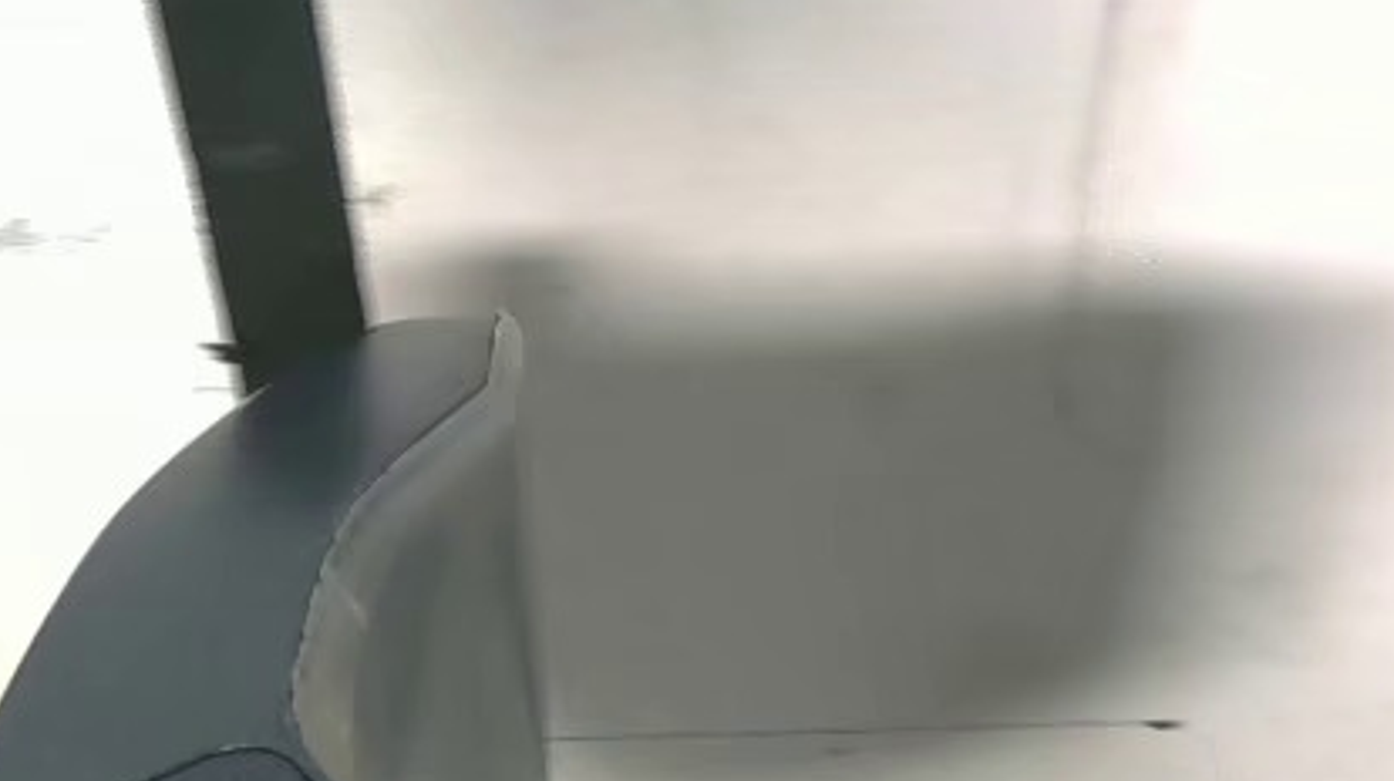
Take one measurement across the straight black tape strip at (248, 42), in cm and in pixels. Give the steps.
Physical span ≈ 1.9 cm
Edges: (165, 59), (317, 29)
Apparent span = √((317 − 165)² + (59 − 29)²) = 155 px
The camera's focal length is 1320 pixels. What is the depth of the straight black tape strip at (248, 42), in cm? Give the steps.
Depth = focal length × physical span / apparent span = 1320 × 1.9 / 155 = 16.2 cm
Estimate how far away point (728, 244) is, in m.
0.17
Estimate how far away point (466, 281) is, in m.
0.17
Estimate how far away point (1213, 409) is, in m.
0.18
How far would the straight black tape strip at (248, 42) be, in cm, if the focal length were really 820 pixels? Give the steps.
Depth = focal length × physical span / apparent span = 820 × 1.9 / 155 = 10.1 cm
